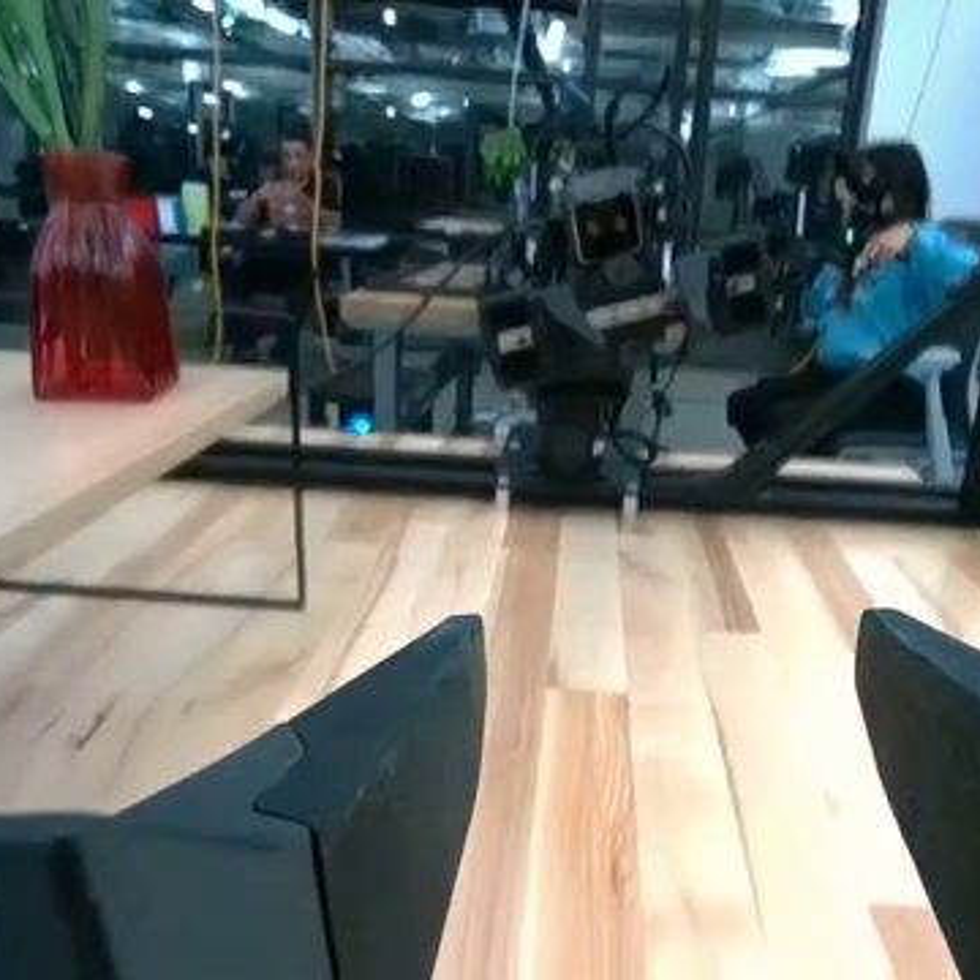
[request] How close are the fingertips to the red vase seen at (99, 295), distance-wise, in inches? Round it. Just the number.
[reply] 15
